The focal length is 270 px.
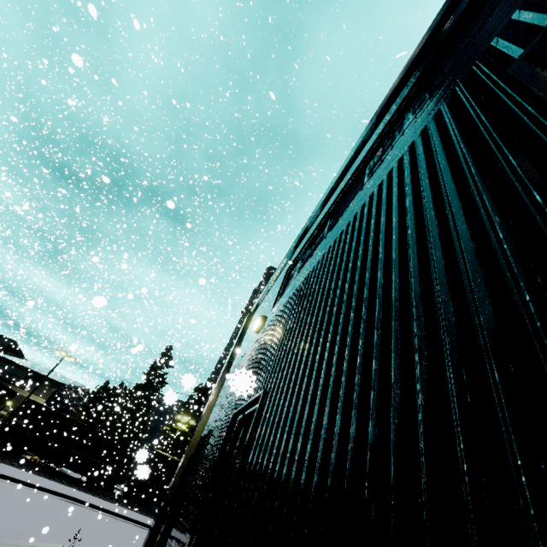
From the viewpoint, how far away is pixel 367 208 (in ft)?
10.5

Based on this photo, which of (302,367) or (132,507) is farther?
(132,507)

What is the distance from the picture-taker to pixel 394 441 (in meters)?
1.16

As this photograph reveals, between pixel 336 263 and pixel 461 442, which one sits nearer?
pixel 461 442

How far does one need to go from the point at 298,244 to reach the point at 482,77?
5.62 metres

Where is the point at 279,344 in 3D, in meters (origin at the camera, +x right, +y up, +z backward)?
(0.09, -1.04, -4.03)

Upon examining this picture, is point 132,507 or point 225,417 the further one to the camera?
point 132,507

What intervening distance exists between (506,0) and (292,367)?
3785 mm

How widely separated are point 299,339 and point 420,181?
79.1 inches

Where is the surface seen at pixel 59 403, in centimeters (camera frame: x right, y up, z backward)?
(-2933, -1786, -3747)

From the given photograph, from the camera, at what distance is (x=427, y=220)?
178 centimetres

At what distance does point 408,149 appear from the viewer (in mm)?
2824

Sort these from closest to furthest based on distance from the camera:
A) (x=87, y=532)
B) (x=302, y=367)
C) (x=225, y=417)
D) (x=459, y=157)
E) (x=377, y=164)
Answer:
(x=459, y=157), (x=302, y=367), (x=377, y=164), (x=225, y=417), (x=87, y=532)

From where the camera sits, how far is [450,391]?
1.02 m

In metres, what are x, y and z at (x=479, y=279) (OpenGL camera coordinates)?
(0.87, -0.02, -1.15)

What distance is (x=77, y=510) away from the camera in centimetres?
1590

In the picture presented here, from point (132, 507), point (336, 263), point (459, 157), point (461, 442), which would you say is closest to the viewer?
point (461, 442)

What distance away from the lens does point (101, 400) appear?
37.1 meters

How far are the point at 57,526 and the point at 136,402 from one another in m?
29.9

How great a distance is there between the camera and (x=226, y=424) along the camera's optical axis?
4902 mm

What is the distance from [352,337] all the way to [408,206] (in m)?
1.11

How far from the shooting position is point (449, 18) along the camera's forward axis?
382cm

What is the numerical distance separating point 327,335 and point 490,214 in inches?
59.9
